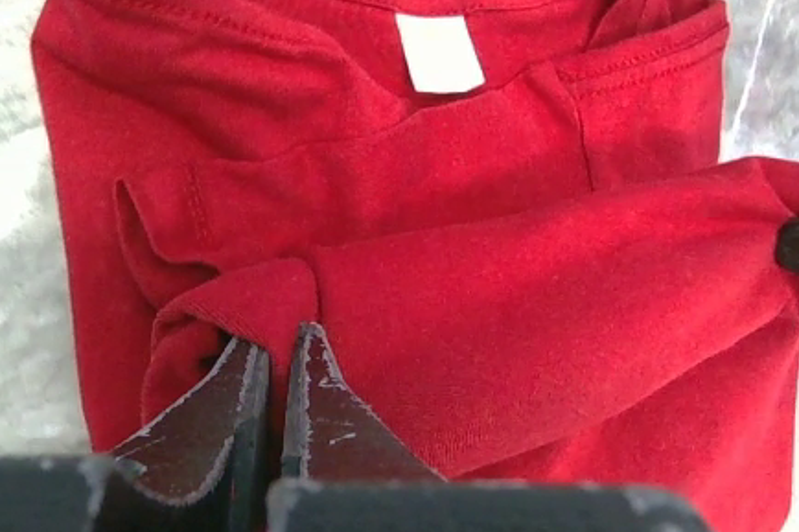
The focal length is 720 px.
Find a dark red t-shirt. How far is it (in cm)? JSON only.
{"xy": [468, 284], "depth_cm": 17.0}
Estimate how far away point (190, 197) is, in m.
0.181
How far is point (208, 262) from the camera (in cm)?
17.7
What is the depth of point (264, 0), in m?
0.195
